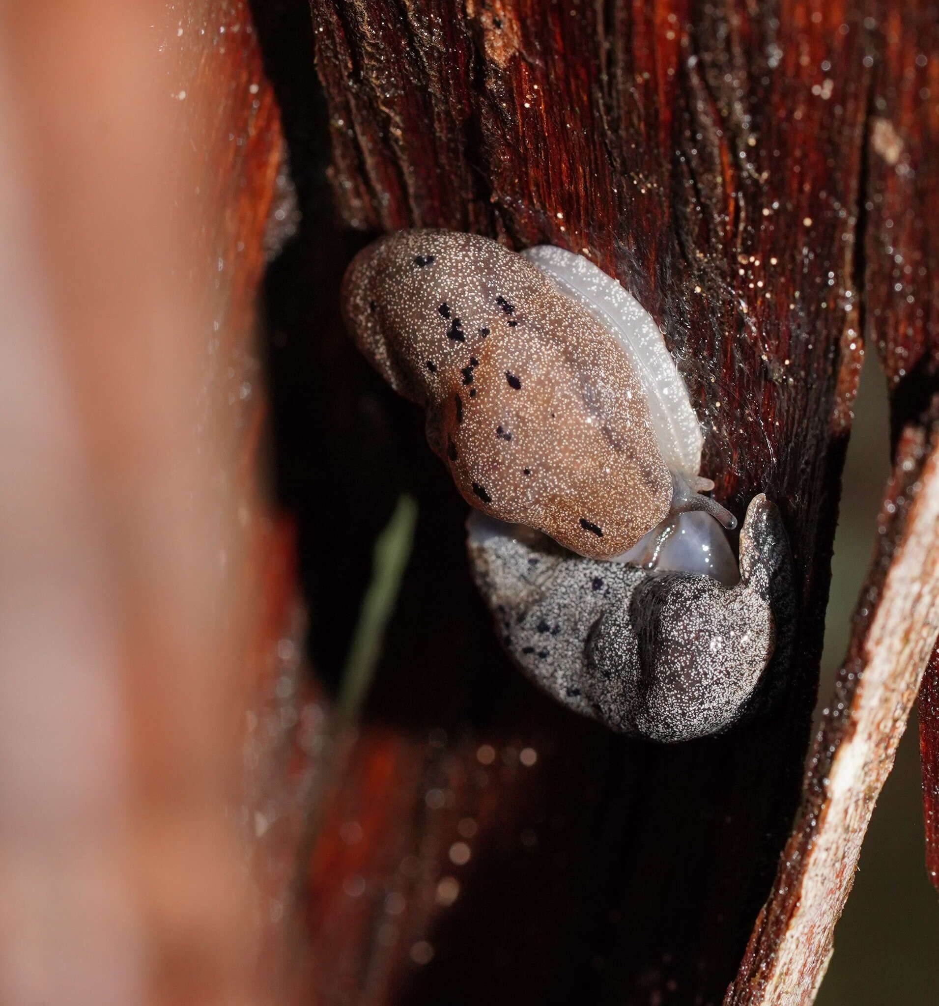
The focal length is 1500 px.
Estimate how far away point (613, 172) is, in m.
0.06
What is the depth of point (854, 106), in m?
0.05
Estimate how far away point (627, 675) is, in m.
0.07
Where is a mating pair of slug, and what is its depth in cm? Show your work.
Location: (577, 480)
Edge pixels: (420, 231), (734, 721)
Apparent size = √((734 - 420)² + (721 - 231)²) = 582 px
Real size ≈ 2.6 cm
Distance from the camera = focal length × real size / apparent size = 1500 × 2.6 / 582 = 6.7 cm
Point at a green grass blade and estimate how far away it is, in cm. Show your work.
Location: (377, 605)
Edge pixels: (342, 722), (409, 495)
Apparent size = √((409 - 342)² + (722 - 495)²) = 237 px
Real size ≈ 1.5 cm
Distance from the camera = focal length × real size / apparent size = 1500 × 1.5 / 237 = 9.5 cm
